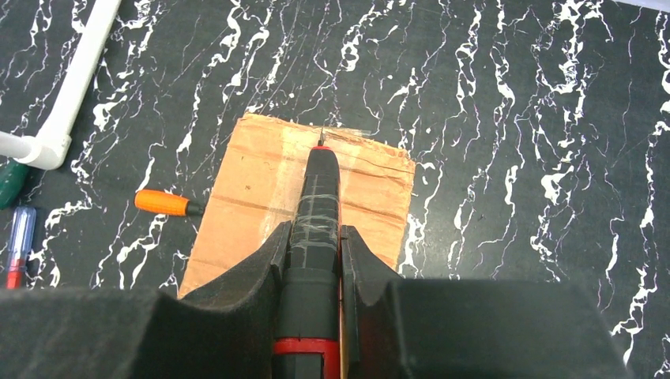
- the spot at pixel 127,255 z distance from camera (centimeters): 43.1
- the spot at pixel 132,124 depth from viewpoint (centimeters): 45.9
- estimated depth of the spot at pixel 129,276 (centimeters): 42.7
- the spot at pixel 132,124 → the spot at pixel 127,255 length (centimeters): 17.5
